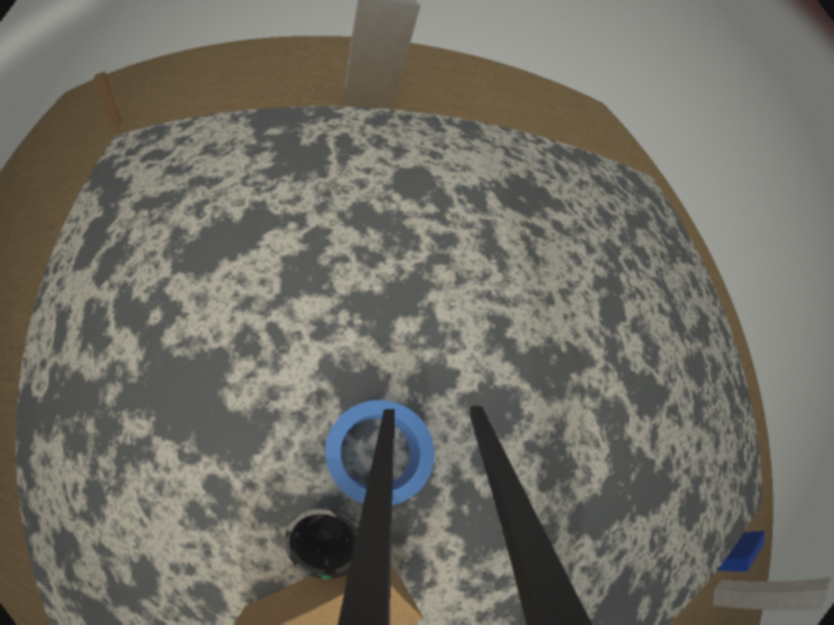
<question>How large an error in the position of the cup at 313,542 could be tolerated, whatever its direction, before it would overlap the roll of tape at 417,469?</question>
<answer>Around 0.7 in.</answer>
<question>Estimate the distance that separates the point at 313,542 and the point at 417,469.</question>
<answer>Around 5.3 in.</answer>
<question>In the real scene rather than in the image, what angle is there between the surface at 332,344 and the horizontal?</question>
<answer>Around 0 degrees.</answer>
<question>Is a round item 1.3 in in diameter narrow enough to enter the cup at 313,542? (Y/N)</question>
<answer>Y.</answer>
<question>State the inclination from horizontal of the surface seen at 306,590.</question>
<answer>Around 90 degrees.</answer>
